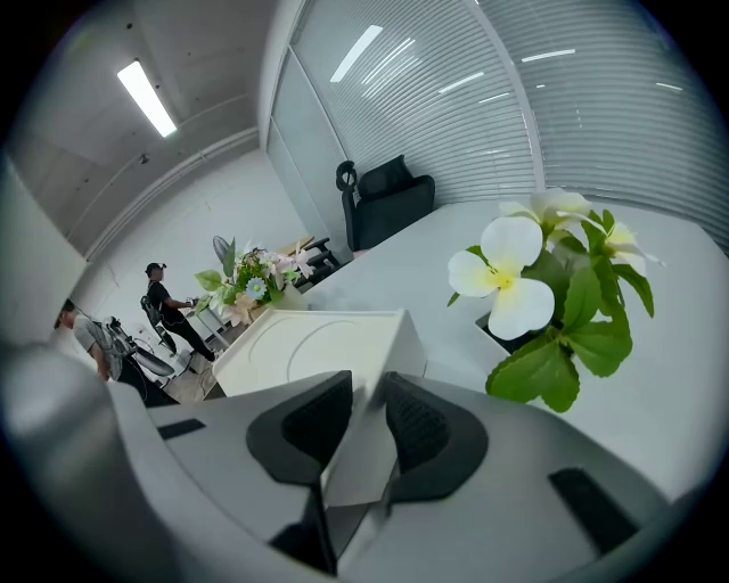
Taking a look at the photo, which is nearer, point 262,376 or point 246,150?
point 262,376

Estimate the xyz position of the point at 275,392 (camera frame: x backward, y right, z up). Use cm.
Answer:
(-6.8, -4.4, -4.9)

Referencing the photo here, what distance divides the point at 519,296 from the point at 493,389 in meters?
0.046

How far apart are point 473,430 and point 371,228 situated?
99.3 cm

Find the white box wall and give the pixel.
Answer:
(341, 366)

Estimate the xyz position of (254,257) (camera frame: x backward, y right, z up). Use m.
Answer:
(-0.284, -0.210, 0.057)

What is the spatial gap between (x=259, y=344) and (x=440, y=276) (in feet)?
1.024

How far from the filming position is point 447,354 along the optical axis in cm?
17.4

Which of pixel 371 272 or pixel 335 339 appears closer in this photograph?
pixel 335 339

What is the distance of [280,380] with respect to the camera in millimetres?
138

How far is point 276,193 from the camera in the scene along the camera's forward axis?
2.671 meters

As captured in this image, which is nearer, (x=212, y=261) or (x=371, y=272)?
(x=371, y=272)

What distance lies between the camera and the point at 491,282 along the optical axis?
0.258 ft

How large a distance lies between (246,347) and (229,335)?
10.517 feet

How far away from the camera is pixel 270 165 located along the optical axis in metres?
2.483

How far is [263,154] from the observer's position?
2.360m

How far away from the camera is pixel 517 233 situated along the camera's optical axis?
6.4 centimetres

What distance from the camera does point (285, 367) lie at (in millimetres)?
151
